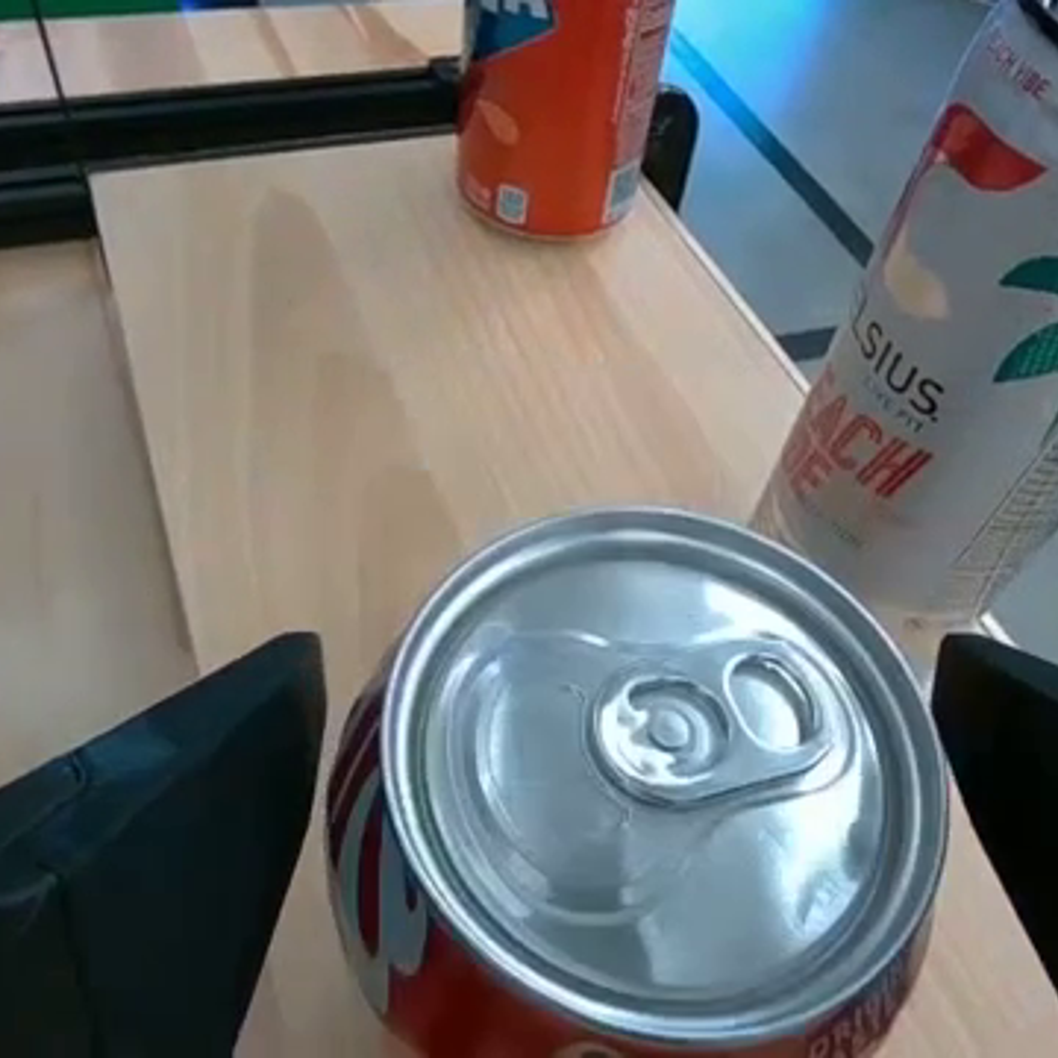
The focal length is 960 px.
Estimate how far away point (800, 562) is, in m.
0.11
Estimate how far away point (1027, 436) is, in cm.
16.0
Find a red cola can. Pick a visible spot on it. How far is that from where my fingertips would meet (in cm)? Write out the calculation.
Where the fingertips would meet: at (655, 682), depth: about 10.9 cm
Red cola can: at (639, 780), depth: about 8.8 cm
Forward = object depth - fingertip depth = 8.8 - 10.9 = -2.1 cm
Right of the fingertips: about -0.4 cm
Down from the fingertips: about 0.6 cm
Total distance = sqrt(forward^2 + right^2 + down^2) = sqrt((-2.1)^2 + (-0.4)^2 + 0.6^2) = 2.2 cm
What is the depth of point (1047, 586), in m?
1.41
